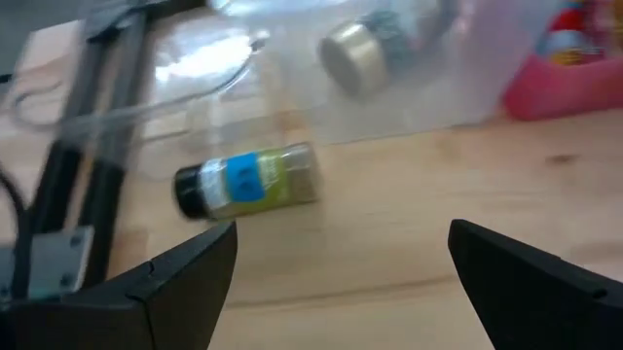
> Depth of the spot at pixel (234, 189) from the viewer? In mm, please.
About 228 mm from the camera.
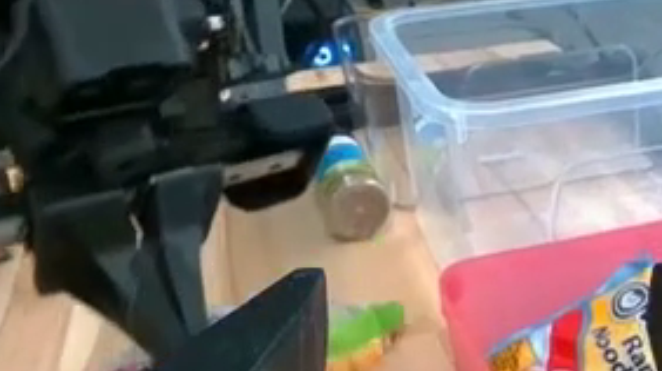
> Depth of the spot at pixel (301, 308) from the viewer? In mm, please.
About 94 mm from the camera.
